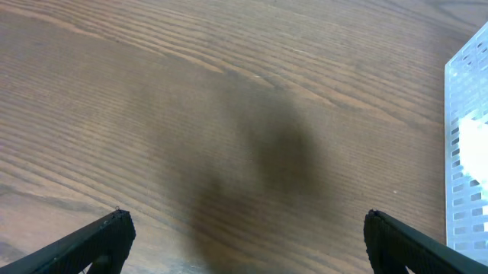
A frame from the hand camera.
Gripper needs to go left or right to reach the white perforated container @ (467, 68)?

right

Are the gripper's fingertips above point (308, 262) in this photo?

Yes.

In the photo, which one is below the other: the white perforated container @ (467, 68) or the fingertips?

In the photo, the fingertips are below the white perforated container @ (467, 68).

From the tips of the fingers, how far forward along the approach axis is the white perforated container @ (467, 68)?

That'd be 21.4 centimetres.

